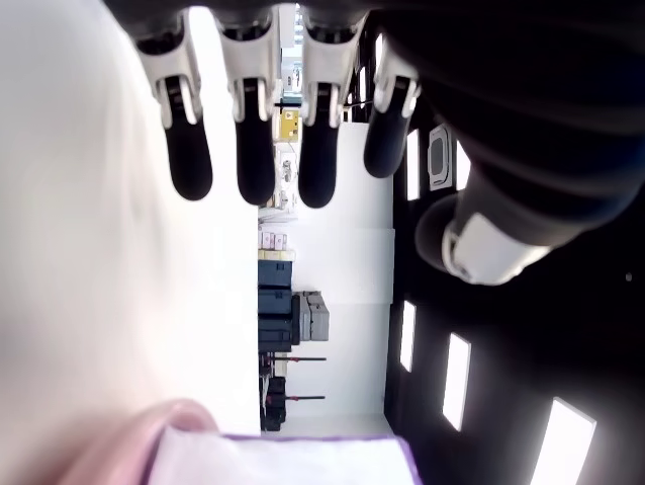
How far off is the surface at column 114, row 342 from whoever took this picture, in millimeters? 103
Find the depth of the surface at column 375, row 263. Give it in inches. 186.0
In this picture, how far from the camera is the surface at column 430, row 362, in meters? 3.888
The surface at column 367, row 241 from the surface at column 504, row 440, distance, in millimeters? 2698
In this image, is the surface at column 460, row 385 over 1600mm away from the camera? yes
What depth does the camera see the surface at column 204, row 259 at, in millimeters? 235
